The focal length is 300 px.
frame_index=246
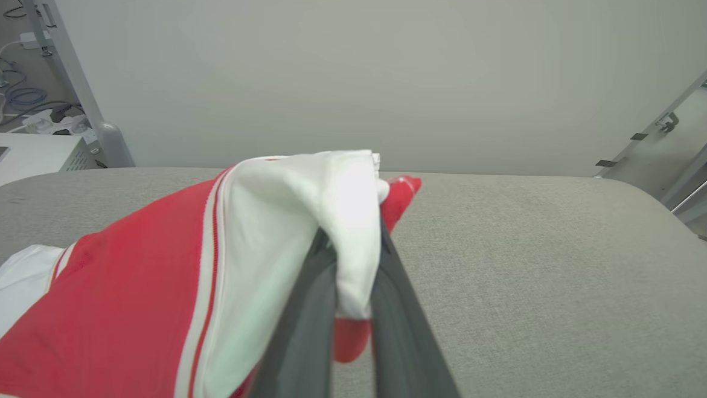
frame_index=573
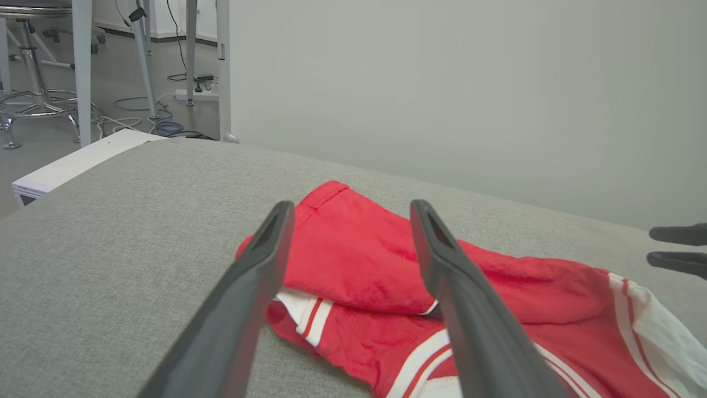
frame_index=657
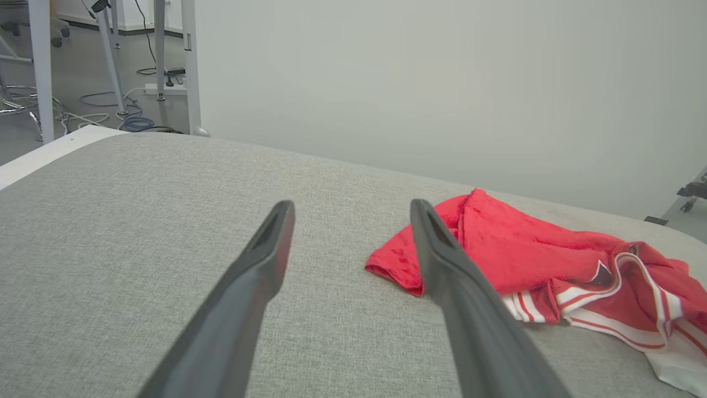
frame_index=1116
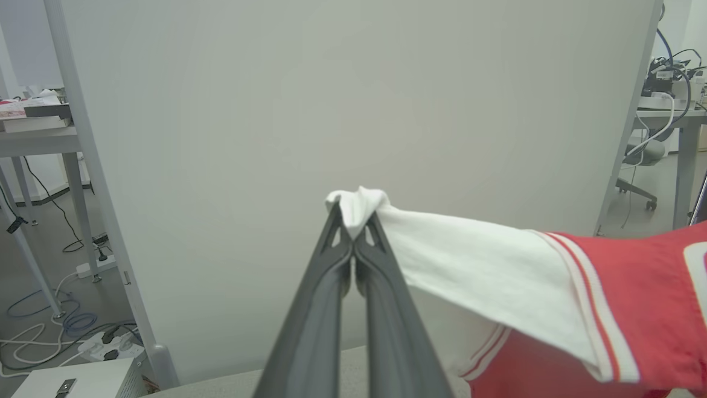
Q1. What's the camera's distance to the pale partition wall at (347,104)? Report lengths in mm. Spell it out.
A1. five hundred sixty-seven millimetres

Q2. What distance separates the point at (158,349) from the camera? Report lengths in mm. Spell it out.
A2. six hundred eighty-eight millimetres

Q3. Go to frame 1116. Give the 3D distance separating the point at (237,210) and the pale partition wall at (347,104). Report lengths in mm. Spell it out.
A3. three hundred eleven millimetres

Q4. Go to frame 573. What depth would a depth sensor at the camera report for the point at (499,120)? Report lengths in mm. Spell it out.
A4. six hundred twenty-four millimetres

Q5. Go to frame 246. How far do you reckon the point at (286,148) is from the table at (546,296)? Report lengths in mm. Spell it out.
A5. five hundred seven millimetres

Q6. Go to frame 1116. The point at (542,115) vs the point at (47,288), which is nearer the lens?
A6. the point at (542,115)

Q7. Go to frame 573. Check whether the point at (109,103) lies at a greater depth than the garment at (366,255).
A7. yes

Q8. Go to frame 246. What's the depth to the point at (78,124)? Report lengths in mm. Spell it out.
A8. seven hundred eighty millimetres

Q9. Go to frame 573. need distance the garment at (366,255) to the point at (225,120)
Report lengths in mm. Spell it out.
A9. six hundred twenty-six millimetres

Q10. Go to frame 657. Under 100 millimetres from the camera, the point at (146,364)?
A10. no

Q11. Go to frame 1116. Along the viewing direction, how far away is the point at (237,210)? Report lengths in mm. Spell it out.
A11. six hundred four millimetres

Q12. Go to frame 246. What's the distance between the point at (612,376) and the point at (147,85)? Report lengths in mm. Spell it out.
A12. seven hundred forty-four millimetres

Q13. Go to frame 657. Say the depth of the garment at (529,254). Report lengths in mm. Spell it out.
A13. two hundred ninety-one millimetres

